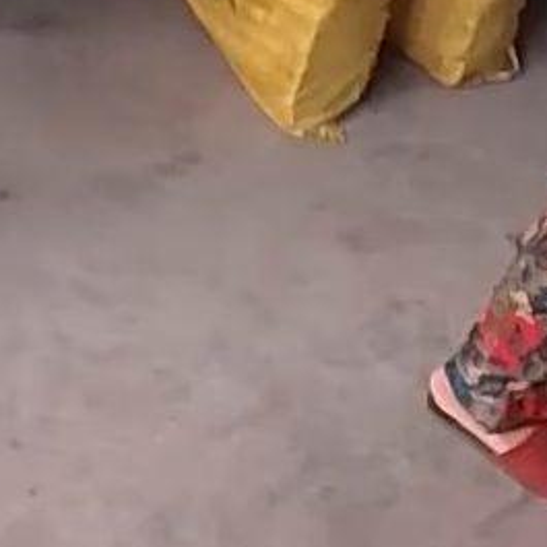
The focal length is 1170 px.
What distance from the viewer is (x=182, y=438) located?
1383mm

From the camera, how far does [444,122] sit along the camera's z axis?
1776mm

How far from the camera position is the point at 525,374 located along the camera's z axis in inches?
49.91

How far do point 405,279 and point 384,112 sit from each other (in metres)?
0.350

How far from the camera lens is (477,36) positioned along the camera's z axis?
5.696 feet

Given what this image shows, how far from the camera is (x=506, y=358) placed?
1276 mm

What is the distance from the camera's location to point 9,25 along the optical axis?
1.776m

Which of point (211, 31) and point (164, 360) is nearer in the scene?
point (164, 360)

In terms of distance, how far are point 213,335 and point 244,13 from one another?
47.5 cm

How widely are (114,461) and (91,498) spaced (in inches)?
2.09

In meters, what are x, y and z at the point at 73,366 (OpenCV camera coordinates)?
(-0.237, 0.110, 1.453)

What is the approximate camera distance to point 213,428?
1394 millimetres

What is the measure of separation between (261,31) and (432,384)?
55.7 cm

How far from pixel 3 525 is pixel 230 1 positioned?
0.778 metres

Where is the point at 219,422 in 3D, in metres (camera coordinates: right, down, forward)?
(-0.061, 0.173, 1.398)

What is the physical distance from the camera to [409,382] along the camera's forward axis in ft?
4.750

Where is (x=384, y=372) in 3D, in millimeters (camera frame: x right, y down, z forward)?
(139, 123, 1459)

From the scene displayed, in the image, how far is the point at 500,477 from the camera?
138.6 cm

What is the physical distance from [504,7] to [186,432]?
79.3 centimetres
